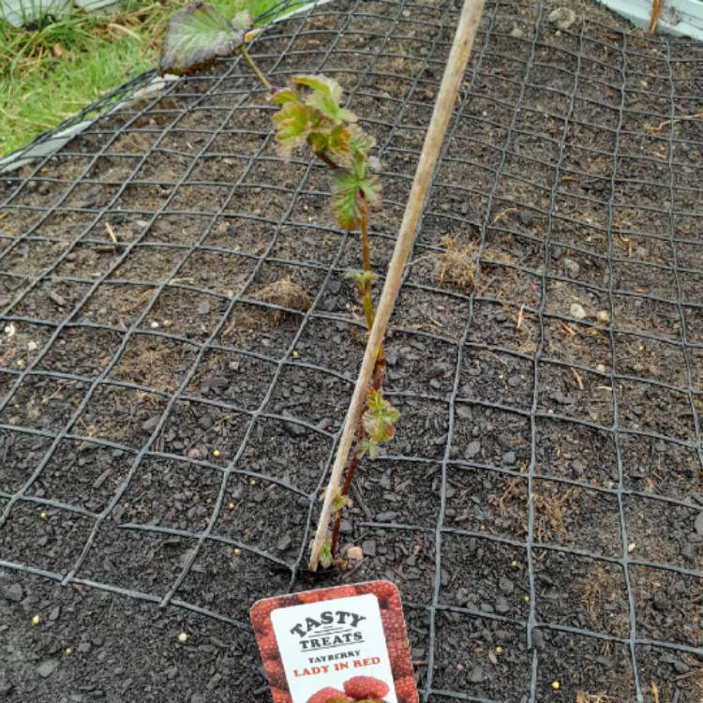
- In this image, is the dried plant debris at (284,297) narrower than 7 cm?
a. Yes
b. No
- a. Yes
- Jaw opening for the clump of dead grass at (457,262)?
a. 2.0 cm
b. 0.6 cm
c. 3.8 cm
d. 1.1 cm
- c. 3.8 cm
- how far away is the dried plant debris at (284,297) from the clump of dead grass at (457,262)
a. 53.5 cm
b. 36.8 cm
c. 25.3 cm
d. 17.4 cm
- d. 17.4 cm
